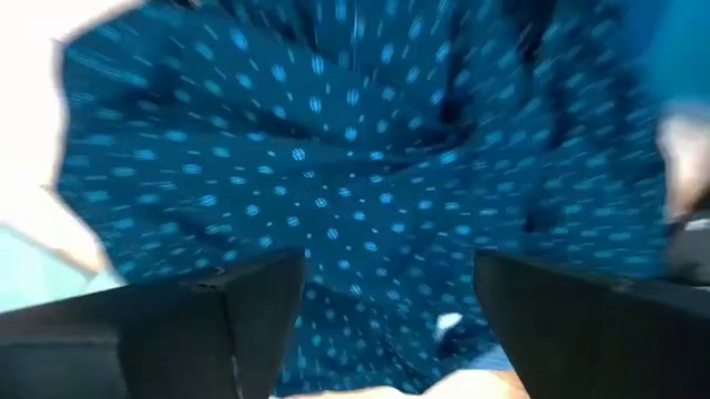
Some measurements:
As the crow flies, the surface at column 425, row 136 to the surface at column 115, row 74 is 17cm.
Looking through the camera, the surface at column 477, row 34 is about 17cm away.
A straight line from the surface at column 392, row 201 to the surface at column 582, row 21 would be 14cm long.
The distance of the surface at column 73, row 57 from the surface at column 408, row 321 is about 25cm.
